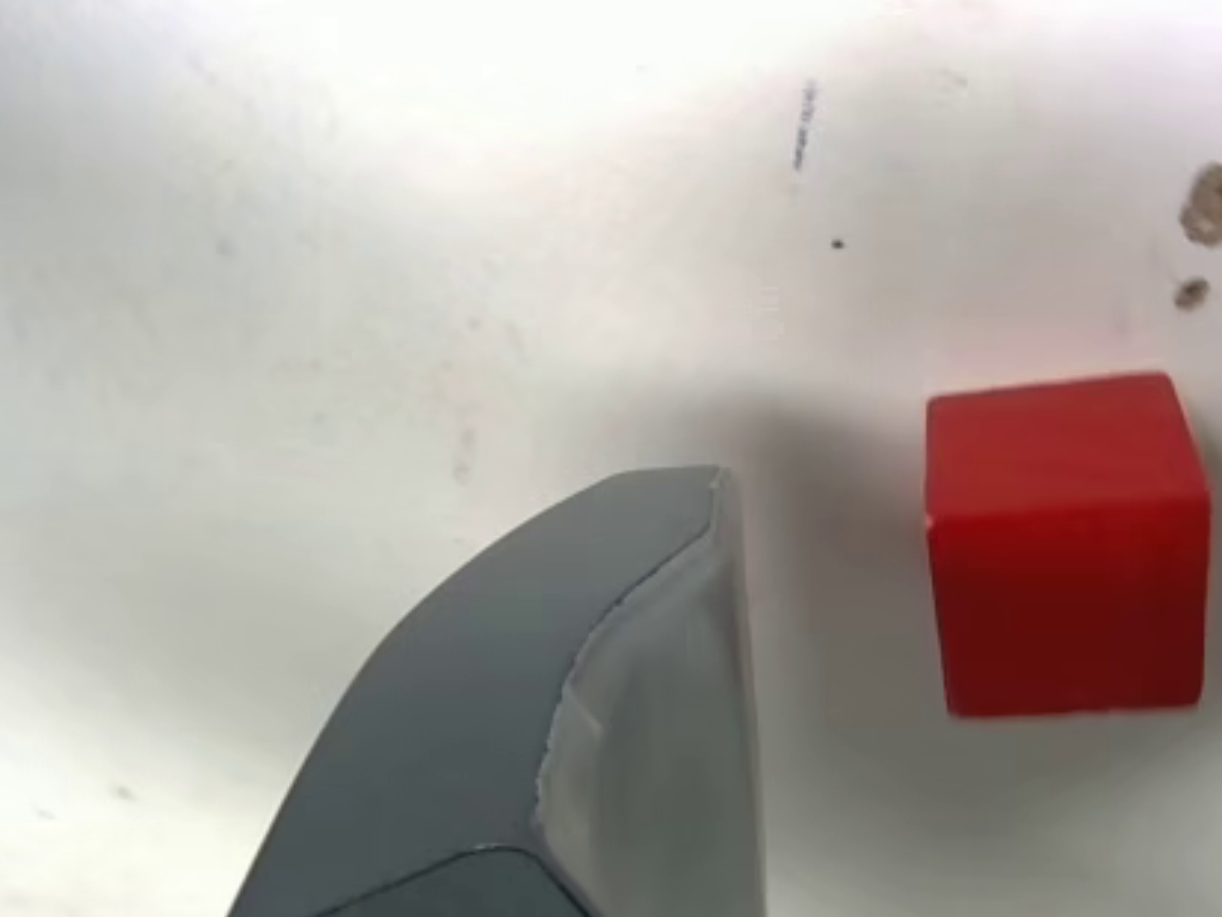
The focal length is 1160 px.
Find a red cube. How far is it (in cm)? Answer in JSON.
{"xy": [1066, 542], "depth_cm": 16.6}
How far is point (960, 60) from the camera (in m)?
0.167
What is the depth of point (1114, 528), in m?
0.163
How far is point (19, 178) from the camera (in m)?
0.199
